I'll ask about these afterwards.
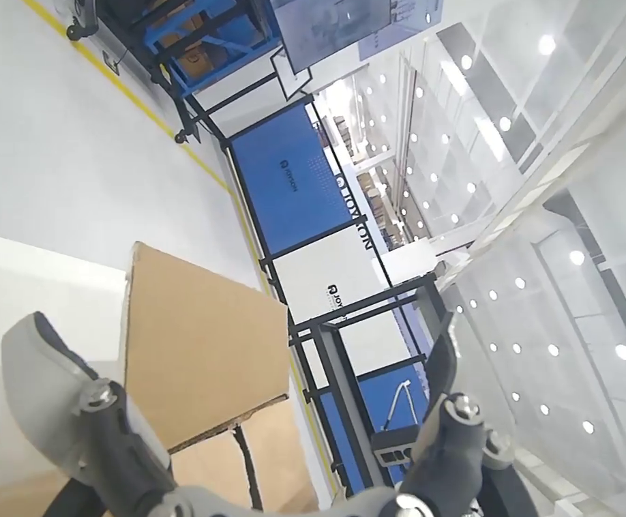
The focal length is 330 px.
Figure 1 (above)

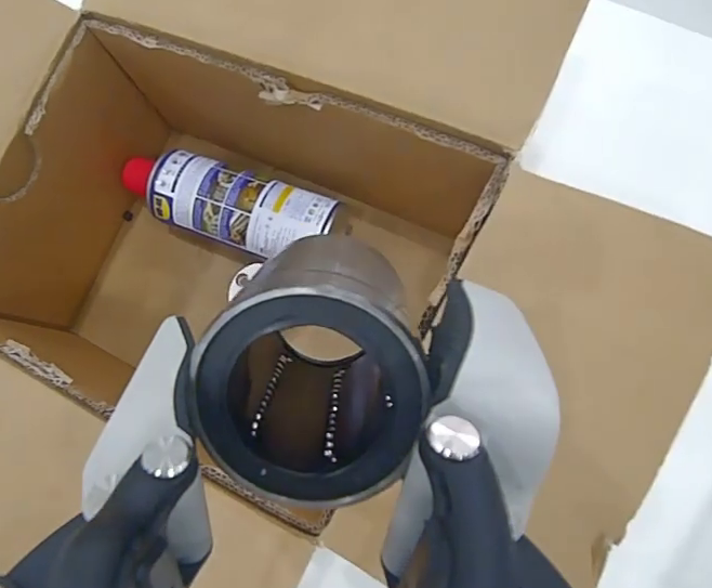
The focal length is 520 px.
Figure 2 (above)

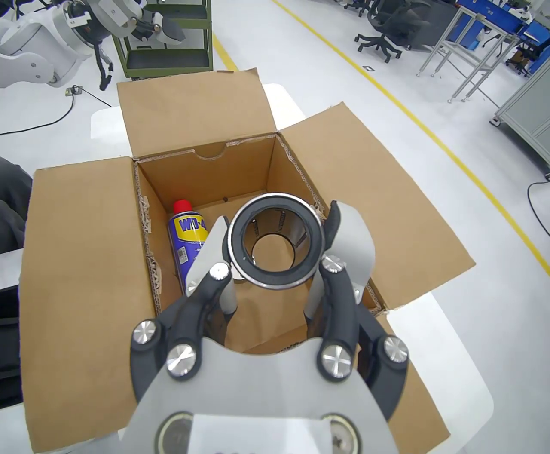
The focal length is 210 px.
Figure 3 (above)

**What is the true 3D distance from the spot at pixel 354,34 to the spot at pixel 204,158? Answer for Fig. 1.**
154 cm

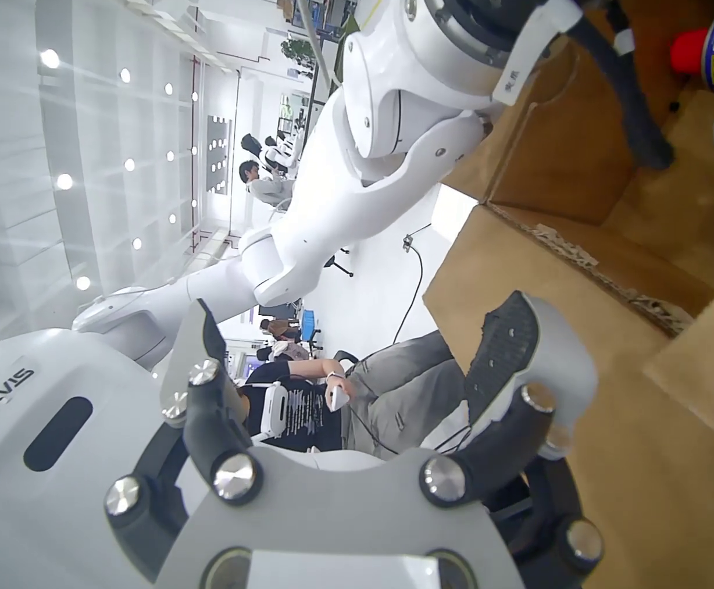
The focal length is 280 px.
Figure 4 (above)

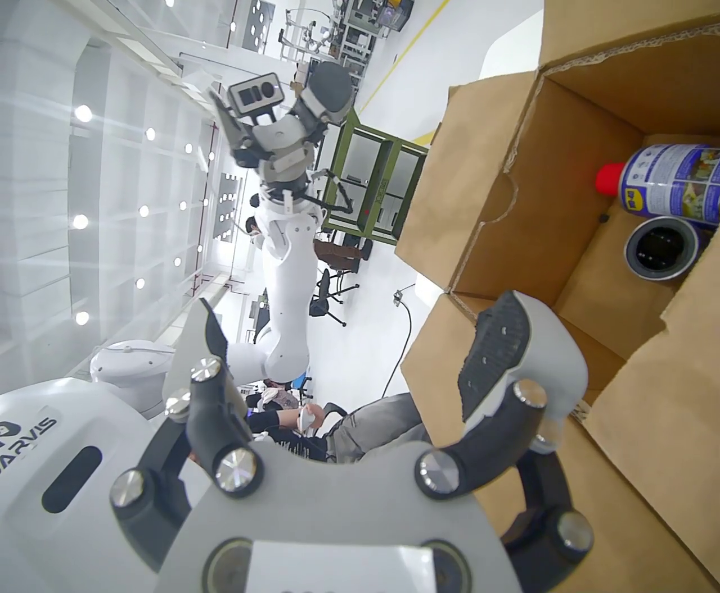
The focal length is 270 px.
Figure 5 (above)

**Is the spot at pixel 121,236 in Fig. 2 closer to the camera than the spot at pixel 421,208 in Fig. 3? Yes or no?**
no

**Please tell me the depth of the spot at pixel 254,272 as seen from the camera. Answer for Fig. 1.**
311 cm

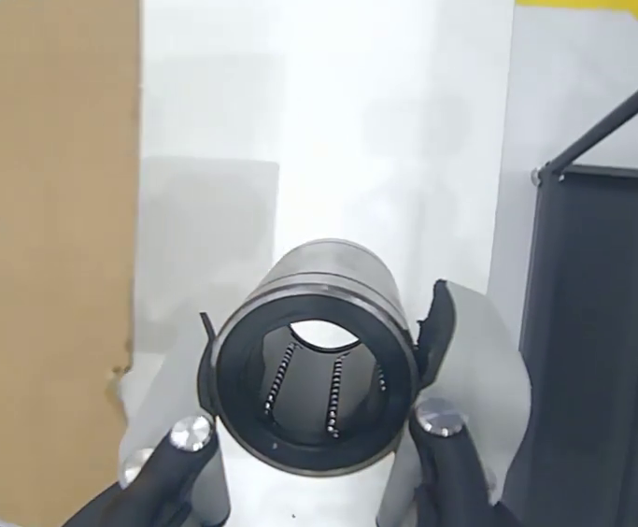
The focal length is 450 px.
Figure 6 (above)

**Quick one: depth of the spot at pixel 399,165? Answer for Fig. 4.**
19 cm

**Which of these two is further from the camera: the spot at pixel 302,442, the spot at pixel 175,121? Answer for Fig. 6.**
the spot at pixel 175,121

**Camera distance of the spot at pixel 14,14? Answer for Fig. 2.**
33 cm

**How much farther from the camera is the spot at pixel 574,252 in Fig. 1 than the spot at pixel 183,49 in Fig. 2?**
489 cm

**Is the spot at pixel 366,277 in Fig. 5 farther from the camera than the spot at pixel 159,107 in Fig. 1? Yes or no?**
yes

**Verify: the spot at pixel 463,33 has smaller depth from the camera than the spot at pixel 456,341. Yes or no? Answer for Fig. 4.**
yes

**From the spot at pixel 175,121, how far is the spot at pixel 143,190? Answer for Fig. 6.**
6 cm

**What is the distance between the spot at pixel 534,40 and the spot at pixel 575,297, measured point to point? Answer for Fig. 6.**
56 cm

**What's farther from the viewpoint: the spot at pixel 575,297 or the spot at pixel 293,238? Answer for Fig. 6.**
the spot at pixel 575,297

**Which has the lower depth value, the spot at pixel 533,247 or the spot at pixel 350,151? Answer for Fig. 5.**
the spot at pixel 533,247

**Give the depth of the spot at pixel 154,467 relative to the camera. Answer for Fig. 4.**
7 cm

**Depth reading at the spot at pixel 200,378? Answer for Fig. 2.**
11 cm

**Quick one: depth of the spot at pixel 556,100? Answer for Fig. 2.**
47 cm

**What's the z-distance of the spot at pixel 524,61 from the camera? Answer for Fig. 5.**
45 cm

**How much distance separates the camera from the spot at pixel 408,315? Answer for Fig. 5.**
197 cm

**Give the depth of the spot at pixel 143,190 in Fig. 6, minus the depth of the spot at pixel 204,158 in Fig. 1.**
-264 cm

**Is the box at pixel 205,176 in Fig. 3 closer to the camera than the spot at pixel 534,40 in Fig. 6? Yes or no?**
yes

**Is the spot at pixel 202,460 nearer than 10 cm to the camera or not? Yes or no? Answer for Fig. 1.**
no

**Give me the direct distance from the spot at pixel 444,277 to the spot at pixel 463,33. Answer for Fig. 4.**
21 cm

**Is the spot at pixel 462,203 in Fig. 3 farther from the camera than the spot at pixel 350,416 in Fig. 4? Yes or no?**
yes

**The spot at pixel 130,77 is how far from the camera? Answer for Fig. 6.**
17 cm

